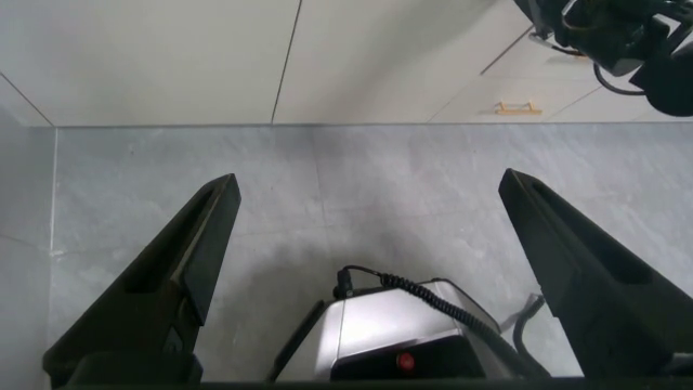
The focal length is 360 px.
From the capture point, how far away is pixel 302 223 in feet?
2.72

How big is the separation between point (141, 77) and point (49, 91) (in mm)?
137

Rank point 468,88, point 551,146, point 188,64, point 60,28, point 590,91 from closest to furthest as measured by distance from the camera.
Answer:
point 60,28
point 188,64
point 468,88
point 590,91
point 551,146

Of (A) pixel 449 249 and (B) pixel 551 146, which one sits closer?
(A) pixel 449 249

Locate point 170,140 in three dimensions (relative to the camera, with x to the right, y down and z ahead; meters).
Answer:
(-0.389, -0.139, 0.778)

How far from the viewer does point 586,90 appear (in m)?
0.88

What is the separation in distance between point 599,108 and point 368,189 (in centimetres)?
73.6

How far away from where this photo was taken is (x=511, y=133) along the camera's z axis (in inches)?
44.23

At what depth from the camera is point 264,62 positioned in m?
0.56

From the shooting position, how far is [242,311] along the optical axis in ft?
2.41

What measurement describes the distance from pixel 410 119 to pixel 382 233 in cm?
29.1

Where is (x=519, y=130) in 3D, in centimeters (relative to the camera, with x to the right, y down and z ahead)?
(56.7, -23.5, 113.9)

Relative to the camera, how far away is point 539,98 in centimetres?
86.9

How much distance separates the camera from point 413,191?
95.1 cm

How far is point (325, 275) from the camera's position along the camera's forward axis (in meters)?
0.81

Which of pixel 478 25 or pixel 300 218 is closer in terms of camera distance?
pixel 478 25

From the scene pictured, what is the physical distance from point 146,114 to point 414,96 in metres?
0.53
